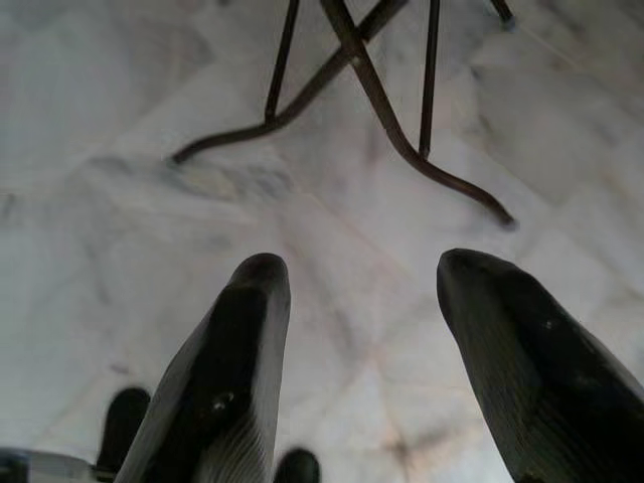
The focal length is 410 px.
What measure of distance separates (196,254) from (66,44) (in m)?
0.568

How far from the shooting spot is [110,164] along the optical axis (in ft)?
2.643

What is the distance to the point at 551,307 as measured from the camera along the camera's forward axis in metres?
0.068

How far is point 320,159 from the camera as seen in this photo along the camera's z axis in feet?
2.578

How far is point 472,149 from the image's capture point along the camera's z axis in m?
0.817

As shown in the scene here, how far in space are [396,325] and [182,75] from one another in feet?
2.180

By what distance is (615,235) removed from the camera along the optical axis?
2.566 feet

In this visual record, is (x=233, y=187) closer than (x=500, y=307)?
No

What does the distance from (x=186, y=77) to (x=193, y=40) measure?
3.67 inches

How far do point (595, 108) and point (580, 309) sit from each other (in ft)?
1.429

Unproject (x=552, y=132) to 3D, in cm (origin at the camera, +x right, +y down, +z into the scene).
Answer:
(48.3, -20.9, 83.2)

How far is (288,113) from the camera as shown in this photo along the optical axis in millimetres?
594

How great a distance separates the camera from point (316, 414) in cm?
62.3

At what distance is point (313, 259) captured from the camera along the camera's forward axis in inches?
27.96

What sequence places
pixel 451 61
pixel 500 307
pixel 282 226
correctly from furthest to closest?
pixel 451 61 → pixel 282 226 → pixel 500 307

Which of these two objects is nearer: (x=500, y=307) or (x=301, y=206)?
(x=500, y=307)

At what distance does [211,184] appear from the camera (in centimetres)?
77.5

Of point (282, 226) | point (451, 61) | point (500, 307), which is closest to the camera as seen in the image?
point (500, 307)

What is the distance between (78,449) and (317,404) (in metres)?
0.367

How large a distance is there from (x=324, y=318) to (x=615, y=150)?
2.277 ft

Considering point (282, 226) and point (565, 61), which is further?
point (565, 61)

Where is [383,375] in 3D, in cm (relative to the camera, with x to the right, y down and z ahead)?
(10.2, 22.8, 64.2)

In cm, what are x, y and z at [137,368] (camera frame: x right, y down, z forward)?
(-29.3, 21.8, 64.4)
